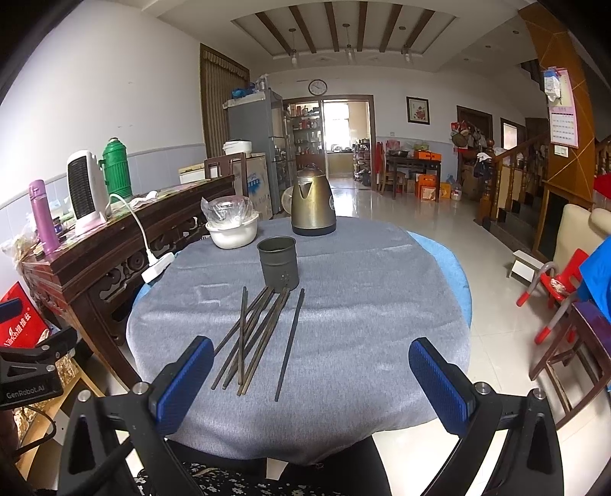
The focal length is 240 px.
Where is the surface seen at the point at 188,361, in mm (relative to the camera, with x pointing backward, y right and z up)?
(-88, -53, -40)

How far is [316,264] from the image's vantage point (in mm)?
611

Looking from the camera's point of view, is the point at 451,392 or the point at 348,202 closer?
the point at 451,392

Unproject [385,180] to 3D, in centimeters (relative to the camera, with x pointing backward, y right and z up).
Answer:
(-415.8, 151.4, 174.2)

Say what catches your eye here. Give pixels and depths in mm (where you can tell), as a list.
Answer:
- red chair (553, 290)
- brass kettle (313, 206): 742 mm
- white power strip (156, 268): 578 mm
- cup (278, 266): 474 mm
- plastic bag (230, 209): 688 mm
- chopsticks (254, 336): 391 mm

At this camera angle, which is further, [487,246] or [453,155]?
[453,155]

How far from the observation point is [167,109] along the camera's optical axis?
1.592 meters

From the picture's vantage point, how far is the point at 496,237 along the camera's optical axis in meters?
2.206

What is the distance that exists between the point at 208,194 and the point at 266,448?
0.978 meters

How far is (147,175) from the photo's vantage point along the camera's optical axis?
5.153ft

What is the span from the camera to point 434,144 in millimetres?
3738

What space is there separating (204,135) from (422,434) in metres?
3.240

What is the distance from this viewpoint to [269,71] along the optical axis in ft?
11.004

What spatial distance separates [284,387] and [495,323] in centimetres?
139.6

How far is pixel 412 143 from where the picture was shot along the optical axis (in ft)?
12.632

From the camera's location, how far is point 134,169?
140.5 cm

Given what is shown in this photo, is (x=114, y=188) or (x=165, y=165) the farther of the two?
(x=165, y=165)

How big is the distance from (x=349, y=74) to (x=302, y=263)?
4.858 m
